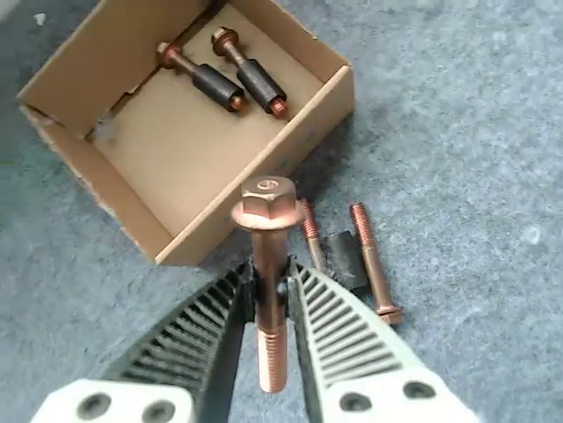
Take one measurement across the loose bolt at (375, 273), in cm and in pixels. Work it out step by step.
Physical span ≈ 7.2 cm
Opposite edges: (352, 206), (392, 323)
Span in the image = √((392 - 352)² + (323 - 206)²) = 124 px
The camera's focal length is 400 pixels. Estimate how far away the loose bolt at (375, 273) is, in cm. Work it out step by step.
Distance = focal length × physical span / span in the image = 400 × 7.2 / 124 = 23.2 cm
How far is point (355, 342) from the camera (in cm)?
9.1
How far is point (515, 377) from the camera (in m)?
0.217
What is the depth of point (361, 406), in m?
0.075
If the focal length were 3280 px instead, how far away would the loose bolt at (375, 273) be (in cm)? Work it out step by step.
Distance = focal length × physical span / span in the image = 3280 × 7.2 / 124 = 190.5 cm
